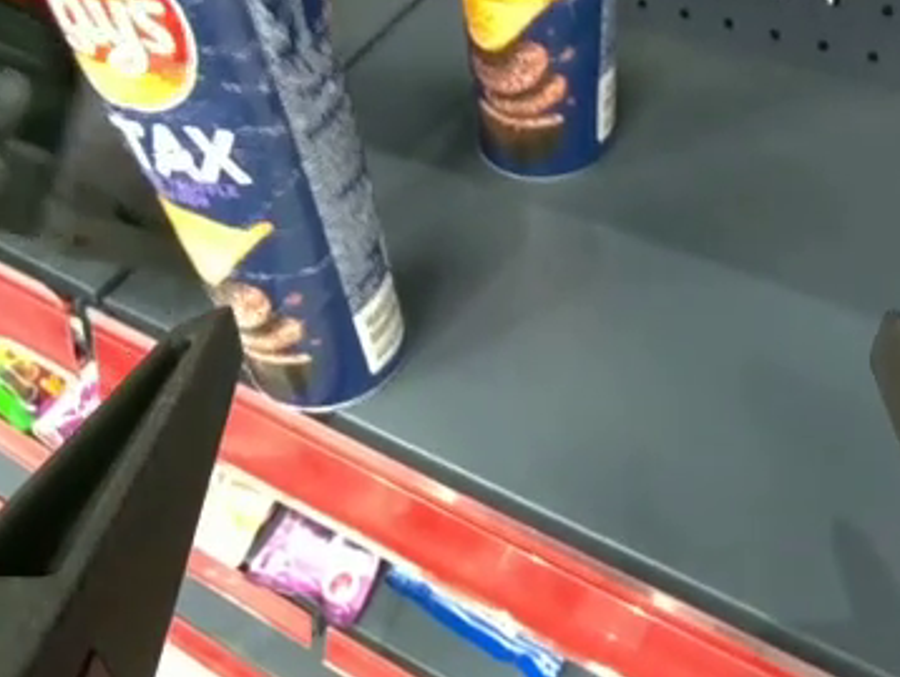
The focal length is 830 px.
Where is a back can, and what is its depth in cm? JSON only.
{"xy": [187, 1], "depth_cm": 18.2}
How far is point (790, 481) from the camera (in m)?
0.285
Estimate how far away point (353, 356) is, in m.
0.294
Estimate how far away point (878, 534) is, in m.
0.271
